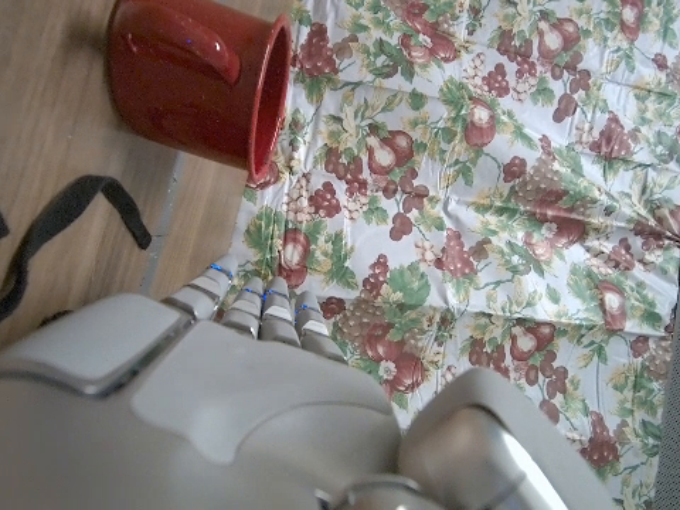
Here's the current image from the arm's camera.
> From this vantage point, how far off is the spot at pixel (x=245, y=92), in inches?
Estimated at 6 inches.
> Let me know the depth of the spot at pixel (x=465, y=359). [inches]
Roughly 23 inches from the viewpoint.
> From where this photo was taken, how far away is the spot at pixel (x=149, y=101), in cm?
Looks like 17 centimeters.
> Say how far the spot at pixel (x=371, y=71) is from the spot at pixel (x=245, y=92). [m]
Roughly 0.47 meters in a straight line.
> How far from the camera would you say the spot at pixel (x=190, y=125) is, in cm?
The camera is 17 centimeters from the spot at pixel (x=190, y=125).
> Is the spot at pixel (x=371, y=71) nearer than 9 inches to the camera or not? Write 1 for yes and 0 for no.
0
